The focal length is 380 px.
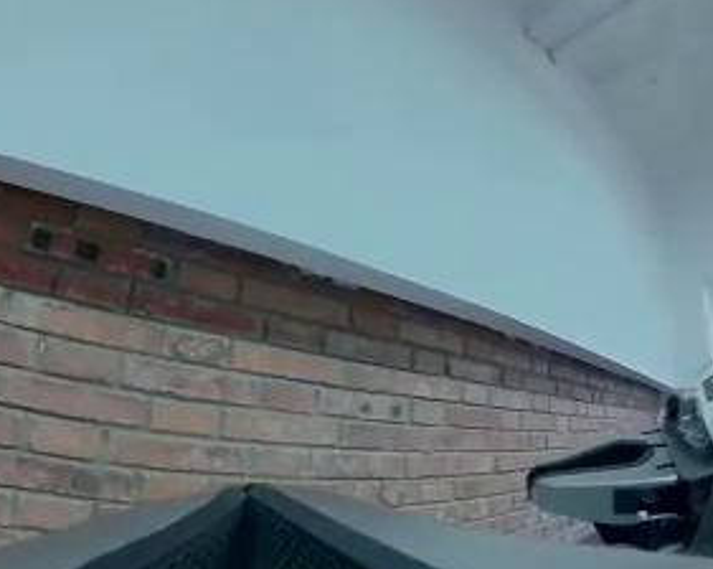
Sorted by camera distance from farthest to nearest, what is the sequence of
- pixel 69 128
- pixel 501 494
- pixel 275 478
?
pixel 501 494 → pixel 275 478 → pixel 69 128

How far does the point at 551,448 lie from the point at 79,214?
58.90 inches

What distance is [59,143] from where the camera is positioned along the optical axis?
1.222 feet

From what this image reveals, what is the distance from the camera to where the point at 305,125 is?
2.114 ft

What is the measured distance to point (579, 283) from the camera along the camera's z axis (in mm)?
1299

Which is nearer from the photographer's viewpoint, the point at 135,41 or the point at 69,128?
the point at 69,128

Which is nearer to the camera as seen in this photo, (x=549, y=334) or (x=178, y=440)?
(x=178, y=440)

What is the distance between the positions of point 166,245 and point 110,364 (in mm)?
219

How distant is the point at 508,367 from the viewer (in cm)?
114.1

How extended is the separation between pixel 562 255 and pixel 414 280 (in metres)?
0.75

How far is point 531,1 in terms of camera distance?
187.5 cm

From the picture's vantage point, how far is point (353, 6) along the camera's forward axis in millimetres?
848

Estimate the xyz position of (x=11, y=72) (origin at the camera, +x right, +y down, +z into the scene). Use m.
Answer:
(-0.435, -0.304, 0.340)

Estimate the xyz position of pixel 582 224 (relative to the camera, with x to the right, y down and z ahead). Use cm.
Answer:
(85.8, -22.4, 144.2)

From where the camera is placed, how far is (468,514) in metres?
0.92

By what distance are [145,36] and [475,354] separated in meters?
1.02

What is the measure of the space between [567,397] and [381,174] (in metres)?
1.15

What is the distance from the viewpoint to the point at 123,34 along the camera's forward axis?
458 millimetres

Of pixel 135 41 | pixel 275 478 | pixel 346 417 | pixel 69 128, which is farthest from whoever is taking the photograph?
pixel 346 417

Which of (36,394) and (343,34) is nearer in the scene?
(36,394)

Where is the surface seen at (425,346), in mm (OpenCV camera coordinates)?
(162, 143, 917)

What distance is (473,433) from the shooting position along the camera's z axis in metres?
0.98

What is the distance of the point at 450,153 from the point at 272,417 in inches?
28.14
